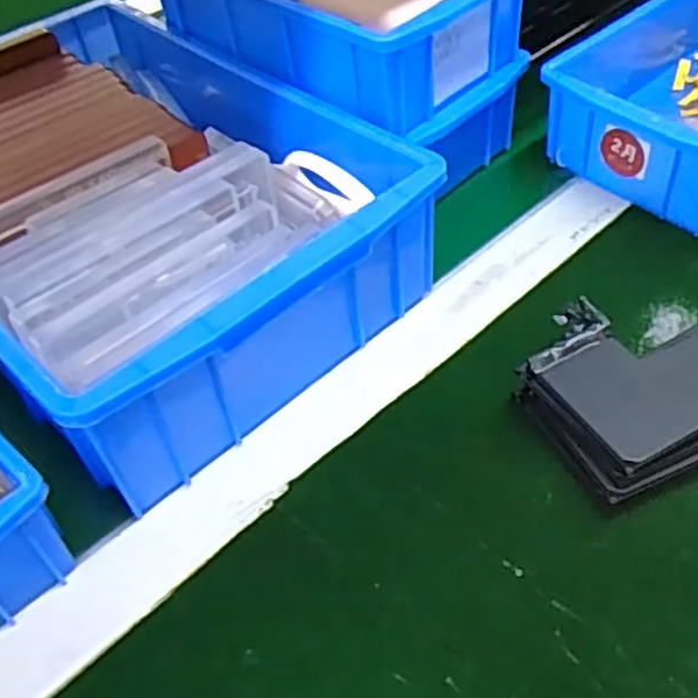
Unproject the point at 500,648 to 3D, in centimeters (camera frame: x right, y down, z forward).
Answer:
(5.8, 11.3, 29.2)

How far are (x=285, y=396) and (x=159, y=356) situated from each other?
0.093 m

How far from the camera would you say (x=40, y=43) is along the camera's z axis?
0.476m

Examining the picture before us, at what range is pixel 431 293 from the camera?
0.425m

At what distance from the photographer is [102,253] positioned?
0.354m

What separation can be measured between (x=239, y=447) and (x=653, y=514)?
0.185 meters

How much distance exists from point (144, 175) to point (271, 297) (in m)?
0.115

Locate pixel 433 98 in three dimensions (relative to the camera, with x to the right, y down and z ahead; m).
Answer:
(0.046, -0.133, 0.427)

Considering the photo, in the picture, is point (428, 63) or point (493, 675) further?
point (428, 63)

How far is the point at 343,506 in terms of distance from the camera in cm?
34.0

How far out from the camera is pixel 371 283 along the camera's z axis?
0.385m

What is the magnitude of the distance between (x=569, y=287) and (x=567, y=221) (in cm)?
5.7

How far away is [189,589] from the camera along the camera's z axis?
1.073 feet

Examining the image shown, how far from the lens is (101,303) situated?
0.339 m

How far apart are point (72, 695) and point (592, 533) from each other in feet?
0.695

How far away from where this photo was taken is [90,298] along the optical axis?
34.0cm

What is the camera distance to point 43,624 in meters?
0.322

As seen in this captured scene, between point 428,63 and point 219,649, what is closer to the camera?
point 219,649

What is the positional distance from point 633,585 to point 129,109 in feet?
1.127

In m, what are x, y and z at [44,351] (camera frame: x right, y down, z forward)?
(-0.116, 0.002, 0.317)
